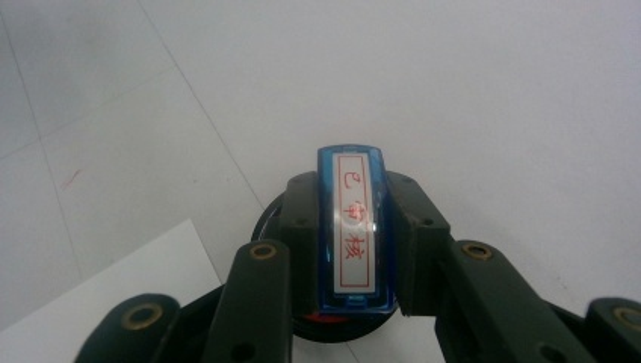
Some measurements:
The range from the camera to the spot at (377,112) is 17.9 centimeters.
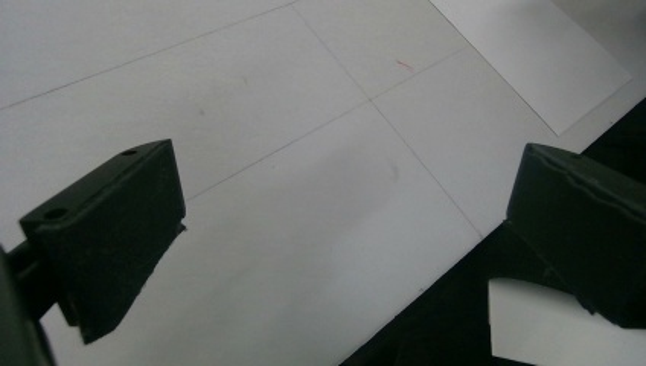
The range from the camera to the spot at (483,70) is 24.0 centimeters.
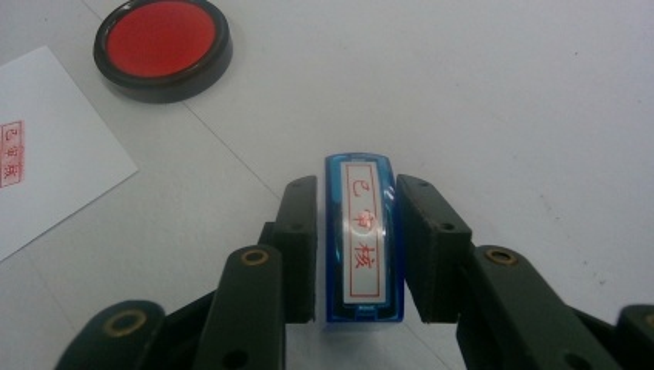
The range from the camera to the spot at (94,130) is 16.5 centimeters.
